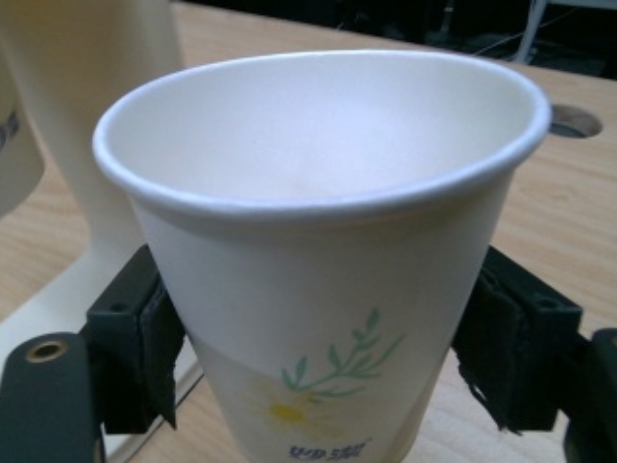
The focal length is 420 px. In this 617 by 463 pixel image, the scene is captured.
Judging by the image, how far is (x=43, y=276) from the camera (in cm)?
23.5

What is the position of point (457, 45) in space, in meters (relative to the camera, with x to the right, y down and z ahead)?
(0.646, -0.810, 1.870)

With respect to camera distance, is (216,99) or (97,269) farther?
(97,269)

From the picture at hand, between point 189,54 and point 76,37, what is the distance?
37.1 cm

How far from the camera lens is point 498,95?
70mm

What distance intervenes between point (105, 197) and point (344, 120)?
0.437ft

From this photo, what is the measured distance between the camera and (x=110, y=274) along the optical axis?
219 millimetres

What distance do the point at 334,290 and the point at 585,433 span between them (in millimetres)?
47

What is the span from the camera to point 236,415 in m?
0.08

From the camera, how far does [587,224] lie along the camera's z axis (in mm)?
262

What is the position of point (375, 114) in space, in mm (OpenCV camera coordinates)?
(14, -25, 91)

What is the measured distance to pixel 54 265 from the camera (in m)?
0.24

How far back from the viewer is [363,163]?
0.09m

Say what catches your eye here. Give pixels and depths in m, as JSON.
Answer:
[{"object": "upright paper cup", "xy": [321, 251], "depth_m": 0.048}]

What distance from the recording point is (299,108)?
0.09 metres

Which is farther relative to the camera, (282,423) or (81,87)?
(81,87)

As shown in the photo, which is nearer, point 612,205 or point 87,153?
point 87,153

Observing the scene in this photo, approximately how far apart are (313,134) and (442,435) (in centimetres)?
14.4
